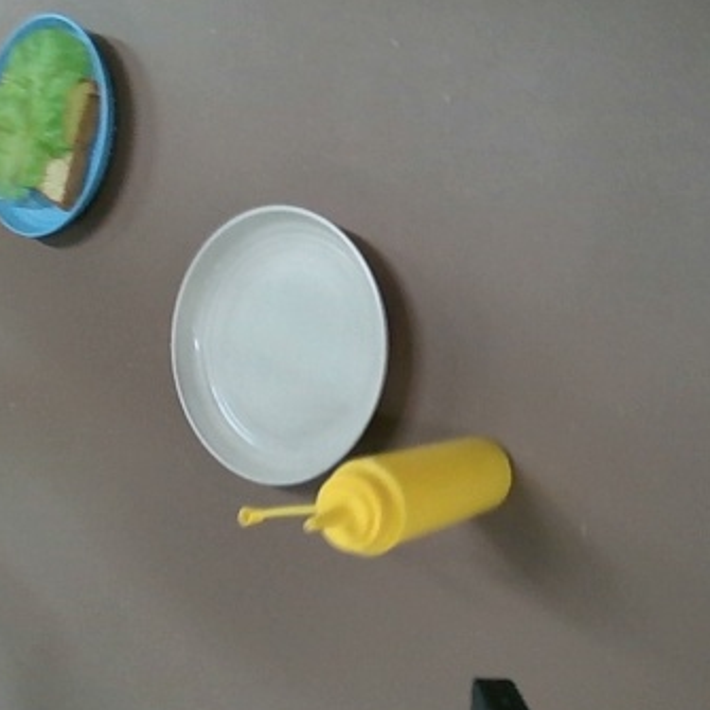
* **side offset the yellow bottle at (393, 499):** Right: 2.4in
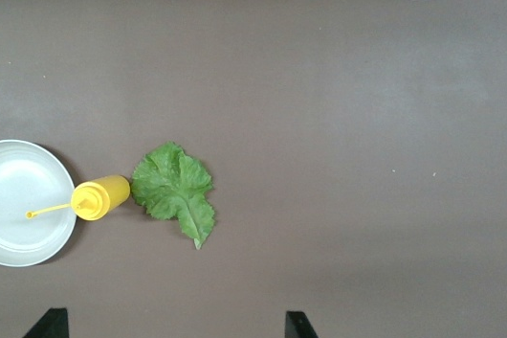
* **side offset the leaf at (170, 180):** Left: 1.5in
